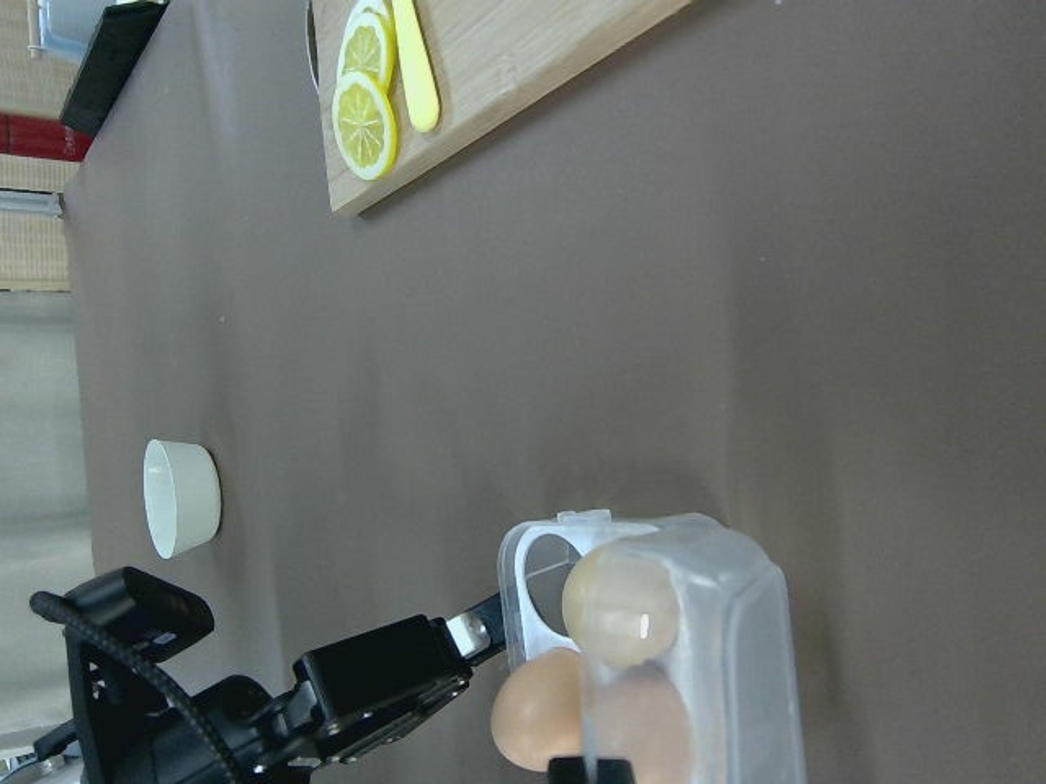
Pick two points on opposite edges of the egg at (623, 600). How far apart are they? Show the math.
Real size ≈ 3.2 cm
Edges: (603, 660), (639, 555)
Apparent size = √((639 − 603)² + (660 − 555)²) = 111 px
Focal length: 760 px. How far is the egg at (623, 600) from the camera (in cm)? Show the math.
Depth = focal length × real size ÷ apparent size = 760 × 3.2 ÷ 111 = 21.9 cm
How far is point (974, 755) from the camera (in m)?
0.219
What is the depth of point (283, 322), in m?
0.600
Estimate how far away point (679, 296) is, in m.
0.294
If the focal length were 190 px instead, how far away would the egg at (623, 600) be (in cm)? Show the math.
Depth = focal length × real size ÷ apparent size = 190 × 3.2 ÷ 111 = 5.5 cm
